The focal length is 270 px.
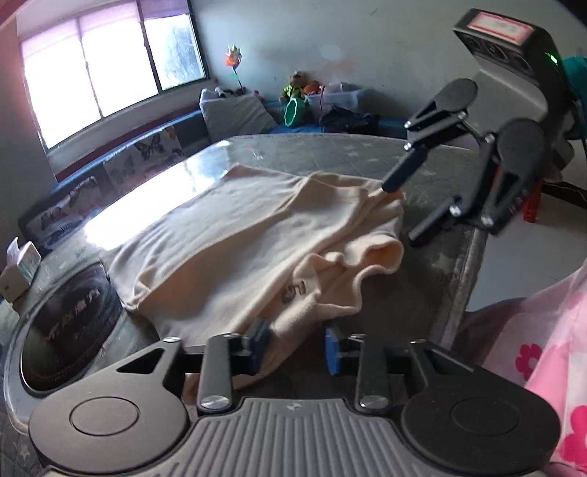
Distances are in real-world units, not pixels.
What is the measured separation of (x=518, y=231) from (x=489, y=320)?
156.2 centimetres

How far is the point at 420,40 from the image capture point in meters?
1.29

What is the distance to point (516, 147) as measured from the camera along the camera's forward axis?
0.13m

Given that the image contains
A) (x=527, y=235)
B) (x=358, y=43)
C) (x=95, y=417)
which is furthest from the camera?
(x=358, y=43)

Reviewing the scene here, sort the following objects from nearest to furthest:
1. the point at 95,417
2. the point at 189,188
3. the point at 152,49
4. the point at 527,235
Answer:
1. the point at 95,417
2. the point at 189,188
3. the point at 527,235
4. the point at 152,49

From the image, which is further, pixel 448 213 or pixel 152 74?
pixel 152 74

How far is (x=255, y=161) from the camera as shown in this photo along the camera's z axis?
20.24 inches

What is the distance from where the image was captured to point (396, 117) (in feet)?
5.94

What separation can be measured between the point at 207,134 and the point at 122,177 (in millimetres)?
837

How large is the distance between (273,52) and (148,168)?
63.02 inches

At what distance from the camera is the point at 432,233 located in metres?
0.19

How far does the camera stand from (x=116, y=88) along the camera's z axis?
6.348 feet

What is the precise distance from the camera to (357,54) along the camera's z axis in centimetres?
164.7

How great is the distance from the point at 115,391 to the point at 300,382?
122 millimetres

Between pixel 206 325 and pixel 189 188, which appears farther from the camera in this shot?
pixel 189 188

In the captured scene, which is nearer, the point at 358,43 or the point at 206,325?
the point at 206,325

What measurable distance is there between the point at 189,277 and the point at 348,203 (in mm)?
168

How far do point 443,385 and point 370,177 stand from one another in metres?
0.34

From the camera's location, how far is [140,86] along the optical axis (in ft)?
6.97

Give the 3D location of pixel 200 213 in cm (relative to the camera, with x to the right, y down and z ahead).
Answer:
(-13.0, -6.1, 35.9)

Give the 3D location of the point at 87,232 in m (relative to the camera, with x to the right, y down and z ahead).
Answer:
(-0.445, -0.053, 0.458)

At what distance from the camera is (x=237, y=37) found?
2.10 metres

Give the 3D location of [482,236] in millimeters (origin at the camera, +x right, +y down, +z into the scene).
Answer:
(187, -21, 224)
